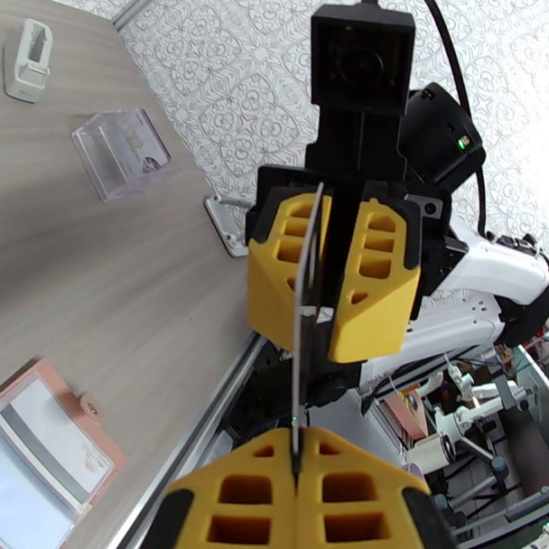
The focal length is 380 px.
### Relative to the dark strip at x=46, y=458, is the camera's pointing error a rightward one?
yes

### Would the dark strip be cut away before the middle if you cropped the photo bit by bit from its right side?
no

